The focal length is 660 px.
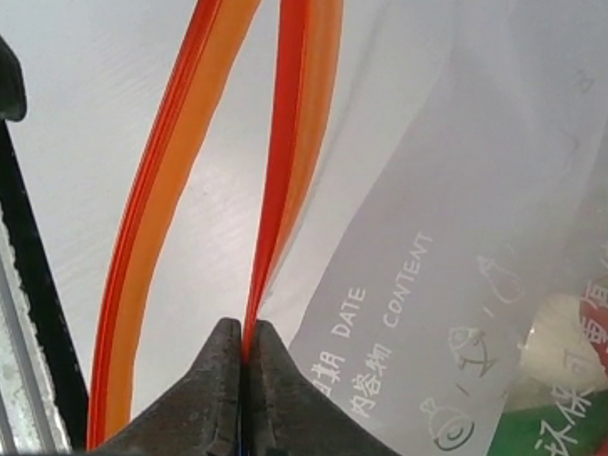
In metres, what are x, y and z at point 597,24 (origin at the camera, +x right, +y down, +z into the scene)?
(0.111, -0.077, 0.260)

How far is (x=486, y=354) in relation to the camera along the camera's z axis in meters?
0.266

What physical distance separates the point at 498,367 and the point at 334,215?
0.093 meters

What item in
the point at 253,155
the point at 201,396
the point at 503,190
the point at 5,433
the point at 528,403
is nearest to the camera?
the point at 201,396

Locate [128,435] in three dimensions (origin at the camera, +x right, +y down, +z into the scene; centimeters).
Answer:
(-2.3, 2.7, 8.2)

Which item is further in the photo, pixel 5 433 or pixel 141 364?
pixel 5 433

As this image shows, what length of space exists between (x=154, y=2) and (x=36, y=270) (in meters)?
0.162

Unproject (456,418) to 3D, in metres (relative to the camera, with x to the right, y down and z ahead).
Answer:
(0.061, 0.076, 0.264)

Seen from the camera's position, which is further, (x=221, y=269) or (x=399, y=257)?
(x=221, y=269)

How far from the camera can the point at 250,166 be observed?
311mm

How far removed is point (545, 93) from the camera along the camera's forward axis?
0.267 metres

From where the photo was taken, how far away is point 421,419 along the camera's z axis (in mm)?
272

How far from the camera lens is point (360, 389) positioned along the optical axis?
284 millimetres

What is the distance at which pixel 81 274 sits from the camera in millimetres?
348

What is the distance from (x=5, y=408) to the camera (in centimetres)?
36.3

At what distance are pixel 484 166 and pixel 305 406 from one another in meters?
0.203

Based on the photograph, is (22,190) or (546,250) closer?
(546,250)

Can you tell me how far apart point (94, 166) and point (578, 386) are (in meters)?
0.254

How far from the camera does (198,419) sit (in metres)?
0.087

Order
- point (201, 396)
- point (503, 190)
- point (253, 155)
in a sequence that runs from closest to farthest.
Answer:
point (201, 396)
point (503, 190)
point (253, 155)

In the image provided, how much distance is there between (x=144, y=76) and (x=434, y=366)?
20.3 cm

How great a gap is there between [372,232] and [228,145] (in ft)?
0.271

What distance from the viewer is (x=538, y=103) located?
10.56 inches
